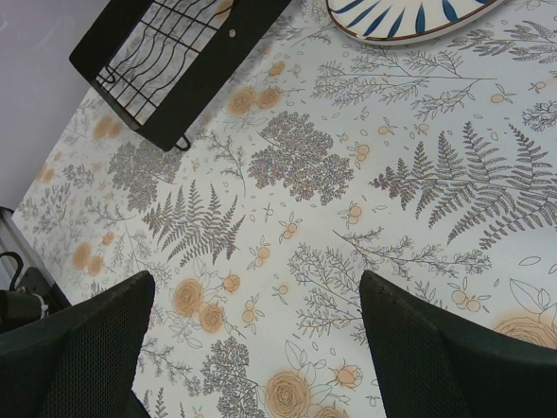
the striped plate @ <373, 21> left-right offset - 4in to the right.
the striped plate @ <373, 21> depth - 14in.
